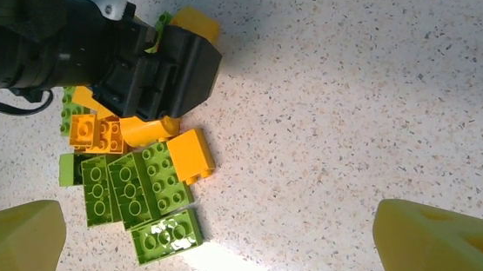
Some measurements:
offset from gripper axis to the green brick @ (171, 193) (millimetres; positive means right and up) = [-39, -145]
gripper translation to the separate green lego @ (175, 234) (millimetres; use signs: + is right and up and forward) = [-34, -170, 140]
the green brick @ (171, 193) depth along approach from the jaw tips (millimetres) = 164
